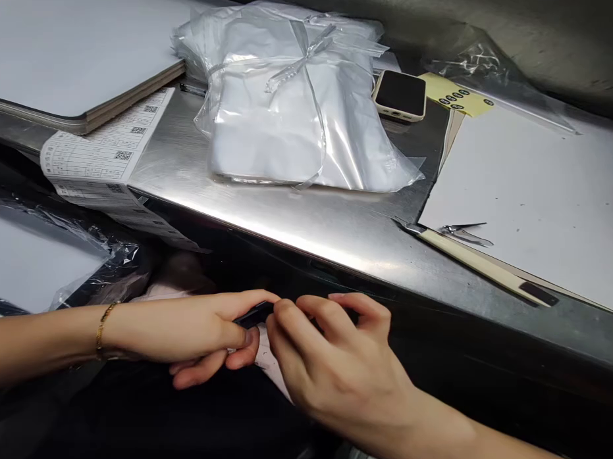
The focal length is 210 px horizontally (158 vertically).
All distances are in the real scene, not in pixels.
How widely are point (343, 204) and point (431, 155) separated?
0.564 ft

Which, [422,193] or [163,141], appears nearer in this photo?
[163,141]

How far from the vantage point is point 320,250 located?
0.20m

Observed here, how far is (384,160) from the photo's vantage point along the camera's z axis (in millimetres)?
266

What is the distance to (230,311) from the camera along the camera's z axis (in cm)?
12.4

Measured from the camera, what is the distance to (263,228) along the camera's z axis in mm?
189

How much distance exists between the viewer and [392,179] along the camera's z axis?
25.7 cm

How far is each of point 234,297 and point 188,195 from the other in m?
0.13

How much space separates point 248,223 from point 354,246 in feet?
0.34

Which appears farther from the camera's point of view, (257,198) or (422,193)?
(422,193)

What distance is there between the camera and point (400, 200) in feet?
0.89

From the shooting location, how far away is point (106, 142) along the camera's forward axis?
0.521ft

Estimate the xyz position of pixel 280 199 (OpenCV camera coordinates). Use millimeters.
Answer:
(-26, -41, 214)

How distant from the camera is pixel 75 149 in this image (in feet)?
0.47

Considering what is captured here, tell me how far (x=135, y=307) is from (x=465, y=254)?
0.28m

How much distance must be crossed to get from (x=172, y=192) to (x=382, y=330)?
0.667 ft

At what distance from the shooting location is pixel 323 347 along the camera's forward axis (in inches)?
4.51

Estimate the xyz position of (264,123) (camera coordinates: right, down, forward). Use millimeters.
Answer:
(-46, -160, 231)

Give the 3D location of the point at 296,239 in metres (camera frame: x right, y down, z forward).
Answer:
(-0.010, 0.012, 0.198)

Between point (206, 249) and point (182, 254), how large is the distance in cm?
7.7
